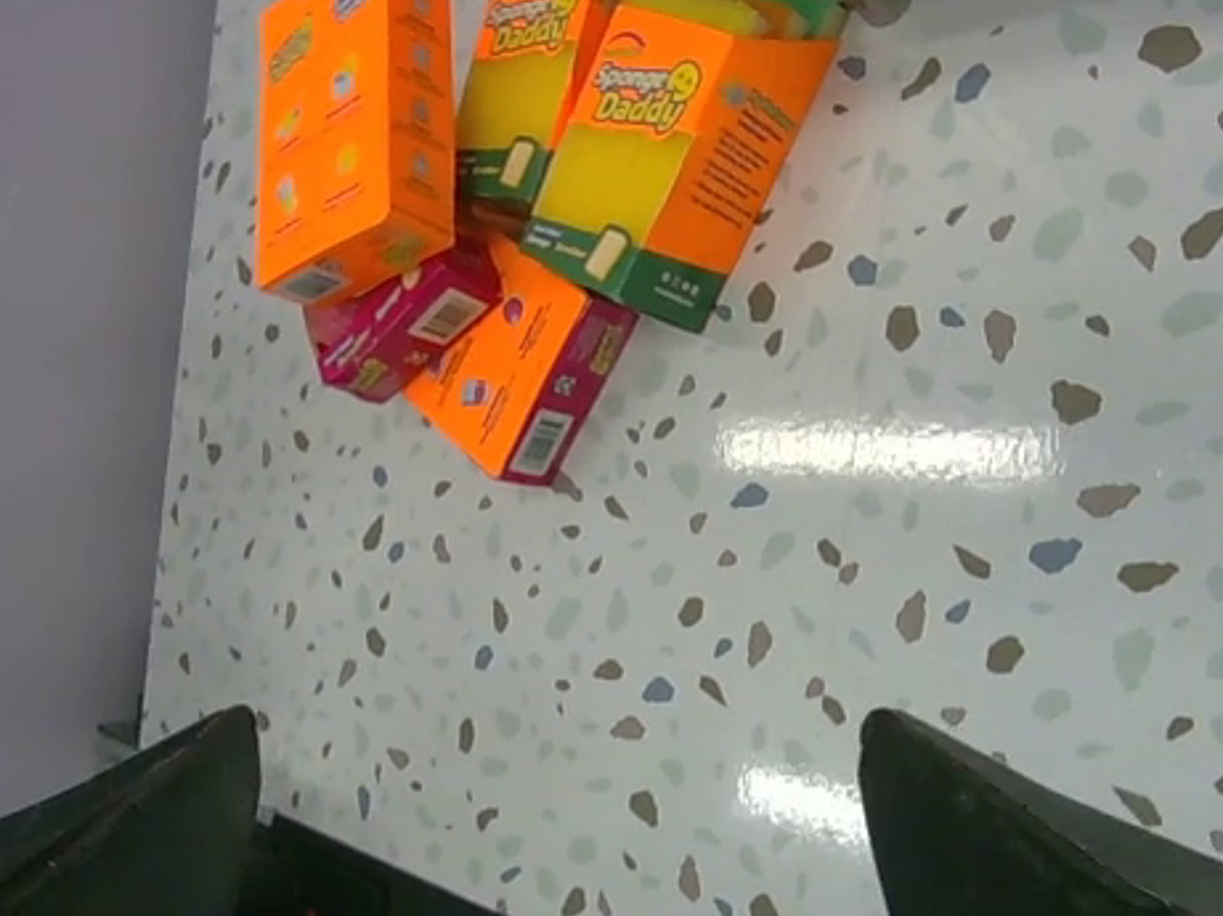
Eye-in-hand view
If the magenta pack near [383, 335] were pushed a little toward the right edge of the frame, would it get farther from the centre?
no
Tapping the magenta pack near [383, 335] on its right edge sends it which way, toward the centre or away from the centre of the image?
away from the centre
